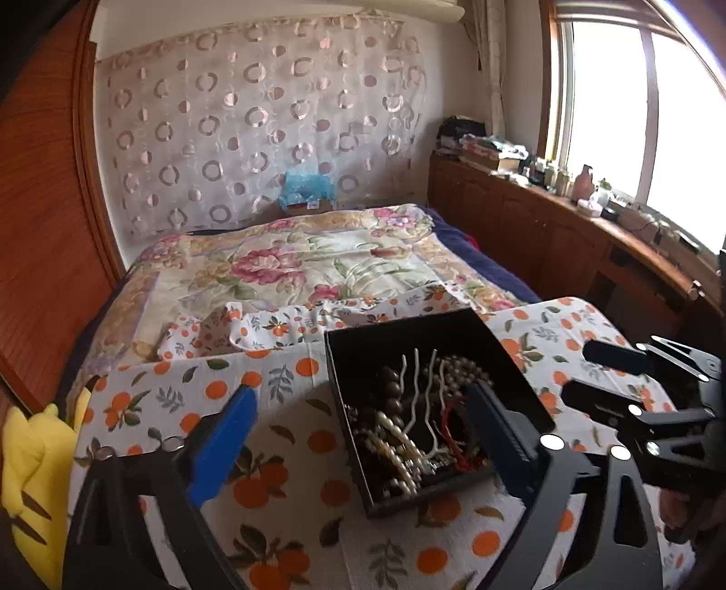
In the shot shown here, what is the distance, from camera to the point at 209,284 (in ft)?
2.85

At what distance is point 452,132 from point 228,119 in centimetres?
157.2

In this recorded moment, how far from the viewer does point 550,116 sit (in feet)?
3.88

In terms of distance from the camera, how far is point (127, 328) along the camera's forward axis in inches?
23.05

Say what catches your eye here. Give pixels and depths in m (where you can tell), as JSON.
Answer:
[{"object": "orange-print cloth", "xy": [291, 459], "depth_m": 0.179}, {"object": "pale wavy hair fork", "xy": [427, 408], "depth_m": 0.193}, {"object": "pearl necklace", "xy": [403, 437]}, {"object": "red cord", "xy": [447, 425]}, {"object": "black jewelry box", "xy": [436, 335], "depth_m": 0.225}, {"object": "yellow plush toy", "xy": [27, 459]}]

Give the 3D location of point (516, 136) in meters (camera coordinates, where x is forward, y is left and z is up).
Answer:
(1.499, -1.109, 1.239)

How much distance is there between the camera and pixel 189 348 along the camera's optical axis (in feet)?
1.85

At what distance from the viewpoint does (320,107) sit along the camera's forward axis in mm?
1507

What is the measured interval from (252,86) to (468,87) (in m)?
1.65

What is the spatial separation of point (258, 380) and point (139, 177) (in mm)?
2028

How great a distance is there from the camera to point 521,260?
1389 mm

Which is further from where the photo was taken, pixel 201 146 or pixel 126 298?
pixel 201 146

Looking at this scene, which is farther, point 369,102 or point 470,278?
point 369,102

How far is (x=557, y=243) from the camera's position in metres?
1.12

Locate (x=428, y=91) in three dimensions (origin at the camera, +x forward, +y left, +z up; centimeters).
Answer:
(158.5, -49.7, 163.5)

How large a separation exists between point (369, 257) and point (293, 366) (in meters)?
0.80

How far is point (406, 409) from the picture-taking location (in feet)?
0.64
